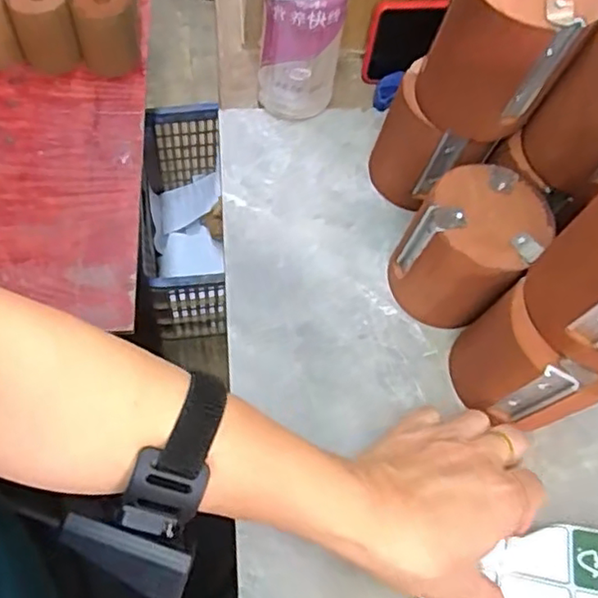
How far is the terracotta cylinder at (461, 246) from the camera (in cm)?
42.7
